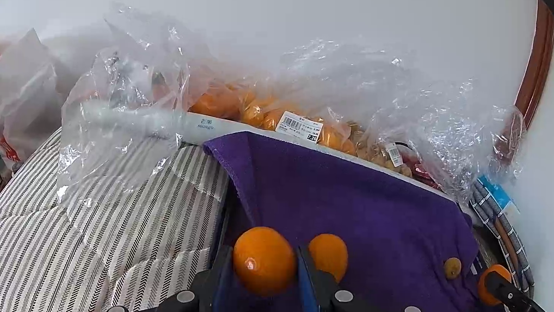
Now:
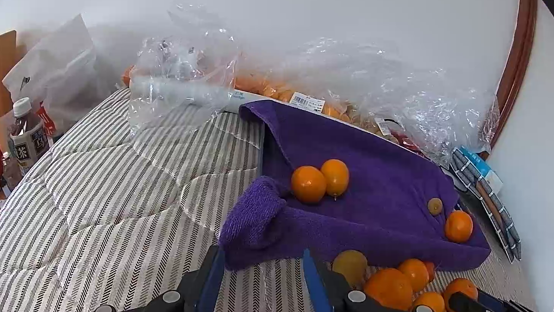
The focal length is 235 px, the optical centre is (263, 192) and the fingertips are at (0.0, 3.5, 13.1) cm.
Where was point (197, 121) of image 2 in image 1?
[149, 165]
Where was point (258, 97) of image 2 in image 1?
[231, 126]
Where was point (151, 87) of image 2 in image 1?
[81, 128]
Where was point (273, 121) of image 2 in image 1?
[241, 172]
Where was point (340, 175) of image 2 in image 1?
[335, 255]
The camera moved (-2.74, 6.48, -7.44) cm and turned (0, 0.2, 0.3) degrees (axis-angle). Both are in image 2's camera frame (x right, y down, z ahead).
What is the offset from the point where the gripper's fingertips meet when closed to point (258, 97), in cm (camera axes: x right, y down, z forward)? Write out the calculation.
In image 1: (231, 126)
Lens distortion: too large to triangulate
Depth ≈ 31.8 cm
Right of the camera ≈ -0.7 cm
Down from the camera ≈ -13.7 cm
Offset = (right, down, depth) - fingertips = (-0.7, -13.7, 31.8) - (0.0, 3.5, 13.1) = (-0.7, -17.2, 18.7) cm
Between the fingers? no
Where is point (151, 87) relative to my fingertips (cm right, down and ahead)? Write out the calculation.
In image 1: (81, 128)
Lens distortion: too large to triangulate
Depth ≈ 22.0 cm
Right of the camera ≈ -12.5 cm
Down from the camera ≈ -11.7 cm
Offset = (right, down, depth) - fingertips = (-12.5, -11.7, 22.0) - (0.0, 3.5, 13.1) = (-12.5, -15.2, 8.9) cm
Between the fingers? no
